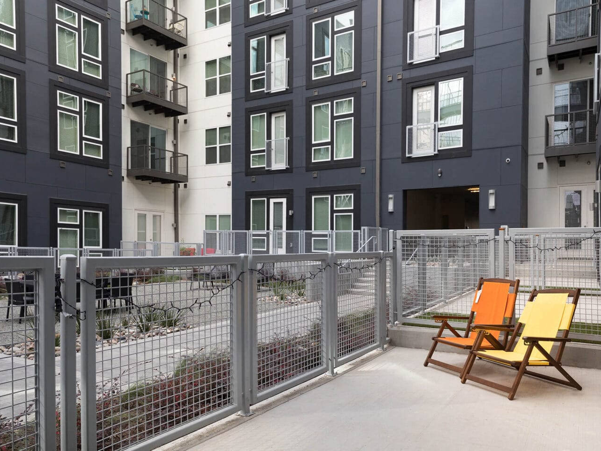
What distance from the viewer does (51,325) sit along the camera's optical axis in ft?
7.91

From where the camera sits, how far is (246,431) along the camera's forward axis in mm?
3351

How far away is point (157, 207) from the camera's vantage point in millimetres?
20099

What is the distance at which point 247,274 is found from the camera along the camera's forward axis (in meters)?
3.69

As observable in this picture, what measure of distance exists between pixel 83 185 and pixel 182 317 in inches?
602

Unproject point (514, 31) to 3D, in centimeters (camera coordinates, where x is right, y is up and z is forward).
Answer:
(617, 559, 1315)

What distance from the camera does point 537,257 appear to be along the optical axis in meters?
5.47

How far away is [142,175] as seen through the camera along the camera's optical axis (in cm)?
1862

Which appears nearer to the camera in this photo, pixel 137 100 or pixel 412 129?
pixel 412 129

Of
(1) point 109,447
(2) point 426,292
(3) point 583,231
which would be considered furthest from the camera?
(2) point 426,292

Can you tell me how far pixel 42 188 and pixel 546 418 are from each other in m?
15.9

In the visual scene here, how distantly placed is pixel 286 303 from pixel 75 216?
14.6 m

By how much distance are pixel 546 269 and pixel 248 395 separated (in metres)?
3.86

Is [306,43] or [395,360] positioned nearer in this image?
[395,360]

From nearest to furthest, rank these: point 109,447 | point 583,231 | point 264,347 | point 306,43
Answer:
point 109,447 → point 264,347 → point 583,231 → point 306,43

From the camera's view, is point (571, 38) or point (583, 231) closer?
point (583, 231)

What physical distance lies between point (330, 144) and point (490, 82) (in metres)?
5.66

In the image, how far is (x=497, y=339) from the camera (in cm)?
532

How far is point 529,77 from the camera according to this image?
47.3ft

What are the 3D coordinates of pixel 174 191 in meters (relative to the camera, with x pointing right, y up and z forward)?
(-5.65, 1.53, 20.90)

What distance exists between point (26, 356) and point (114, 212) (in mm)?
16475

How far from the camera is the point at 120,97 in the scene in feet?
59.8

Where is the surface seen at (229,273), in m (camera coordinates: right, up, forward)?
(-0.55, -0.37, 3.60)
